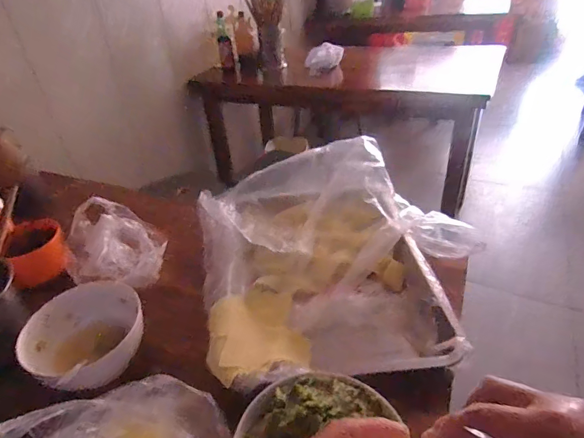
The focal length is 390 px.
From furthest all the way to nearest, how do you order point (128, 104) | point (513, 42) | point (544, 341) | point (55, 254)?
1. point (513, 42)
2. point (128, 104)
3. point (544, 341)
4. point (55, 254)

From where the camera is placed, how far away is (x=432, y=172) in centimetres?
192.8

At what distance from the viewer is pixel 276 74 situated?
1.383m

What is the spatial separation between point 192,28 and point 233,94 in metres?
0.263

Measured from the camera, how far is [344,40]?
1.945 metres

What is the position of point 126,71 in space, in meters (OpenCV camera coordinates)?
(-0.490, -0.438, 1.128)

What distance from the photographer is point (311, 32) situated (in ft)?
6.196

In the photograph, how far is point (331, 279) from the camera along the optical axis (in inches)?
22.07

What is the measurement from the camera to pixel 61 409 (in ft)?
1.190

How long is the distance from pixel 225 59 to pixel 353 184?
0.980m

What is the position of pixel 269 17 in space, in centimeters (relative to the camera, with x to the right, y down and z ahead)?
(-7.5, -65.6, 127.3)

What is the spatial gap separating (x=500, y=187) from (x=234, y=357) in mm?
1507

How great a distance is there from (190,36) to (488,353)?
1.356 meters

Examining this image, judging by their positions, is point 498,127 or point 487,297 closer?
point 487,297

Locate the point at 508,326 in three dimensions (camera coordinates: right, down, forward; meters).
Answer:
(0.579, 0.289, 1.096)

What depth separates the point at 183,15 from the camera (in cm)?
131.9

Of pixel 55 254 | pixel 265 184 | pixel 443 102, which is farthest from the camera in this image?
pixel 443 102

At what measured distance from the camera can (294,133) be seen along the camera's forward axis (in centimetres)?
182.0

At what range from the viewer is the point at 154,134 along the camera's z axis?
1.304 metres

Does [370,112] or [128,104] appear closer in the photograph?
[128,104]

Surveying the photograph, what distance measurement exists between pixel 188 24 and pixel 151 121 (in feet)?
1.253

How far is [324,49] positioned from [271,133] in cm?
49.5

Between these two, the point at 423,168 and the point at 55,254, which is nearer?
the point at 55,254
